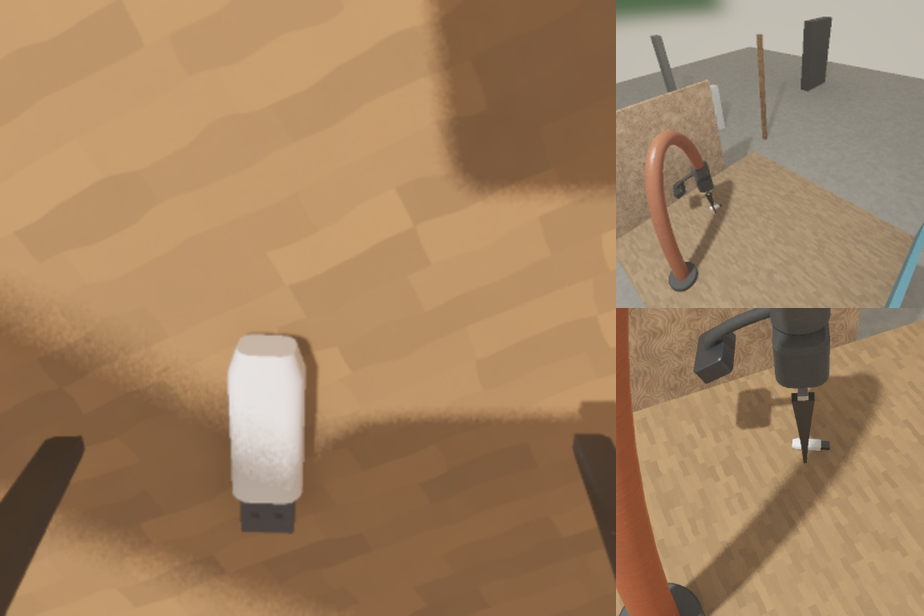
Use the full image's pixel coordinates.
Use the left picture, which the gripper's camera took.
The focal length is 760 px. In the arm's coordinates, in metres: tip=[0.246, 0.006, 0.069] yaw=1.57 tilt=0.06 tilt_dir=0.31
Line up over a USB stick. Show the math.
USB stick: pixel (268, 429)
Where the gripper would land: (331, 392)
Offset right in the image ≈ -0.013 m
Offset up in the image ≈ -0.002 m
Image right, in the arm's axes = (cos(yaw), sin(yaw)) = (cos(1.57), sin(1.57)) = (0.001, 1.000)
Image up, in the arm's axes = (-sin(yaw), cos(yaw)) = (-1.000, 0.001)
Move = offset right × image right + offset up × image up = -0.013 × (0.001, 1.000) + (-0.002) × (-1.000, 0.001) = (0.002, -0.013) m
New position = tip + move = (0.246, 0.006) + (0.002, -0.013) = (0.248, -0.007) m
Distance to move = √(0.002² + (-0.013)²) = 0.013 m
Lined up before moving (within 0.02 m)? 0.013 < 0.02, so yes
